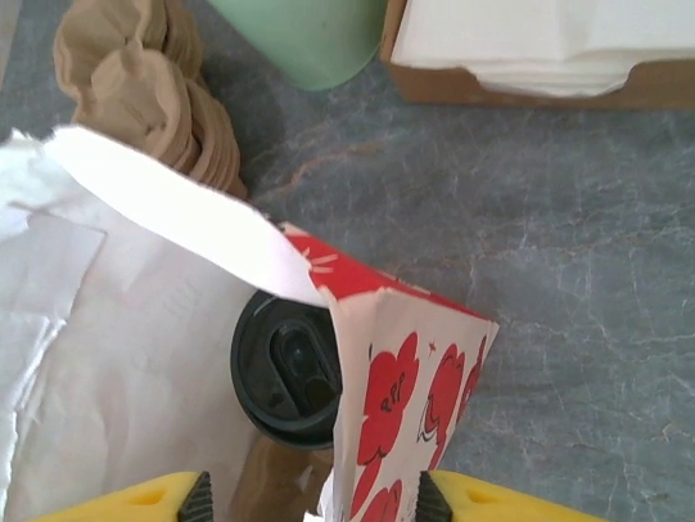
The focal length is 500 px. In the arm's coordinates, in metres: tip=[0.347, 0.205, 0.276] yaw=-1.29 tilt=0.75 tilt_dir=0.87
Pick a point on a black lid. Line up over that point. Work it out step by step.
Black lid: pixel (285, 367)
Going straight down, the gripper lands at: (499, 413)
Error right in the image ≈ -0.075 m
Error up in the image ≈ 0.027 m
Image right, in the arm's axes = (cos(yaw), sin(yaw)) = (cos(-1.29), sin(-1.29)) = (0.277, -0.961)
Image up, in the arm's axes = (-sin(yaw), cos(yaw)) = (0.961, 0.277)
Move = error right · image right + error up · image up = -0.075 · (0.277, -0.961) + 0.027 · (0.961, 0.277) = (0.005, 0.080) m
New position = tip + move = (0.347, 0.205) + (0.005, 0.080) = (0.352, 0.285) m
Distance to move = √(0.005² + 0.080²) = 0.080 m
Lined up to begin with (within 0.02 m)? 0.080 ≥ 0.02, so no
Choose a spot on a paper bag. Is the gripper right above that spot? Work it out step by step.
Paper bag: pixel (82, 283)
Going straight down, the gripper lands at: (499, 413)
Error right in the image ≈ -0.124 m
Error up in the image ≈ 0.058 m
Image right, in the arm's axes = (cos(yaw), sin(yaw)) = (cos(-1.29), sin(-1.29)) = (0.277, -0.961)
Image up, in the arm's axes = (-sin(yaw), cos(yaw)) = (0.961, 0.277)
Move = error right · image right + error up · image up = -0.124 · (0.277, -0.961) + 0.058 · (0.961, 0.277) = (0.021, 0.135) m
New position = tip + move = (0.347, 0.205) + (0.021, 0.135) = (0.368, 0.340) m
Distance to move = √(0.021² + 0.135²) = 0.137 m
Lined up (within 0.02 m)? 0.137 ≥ 0.02, so no
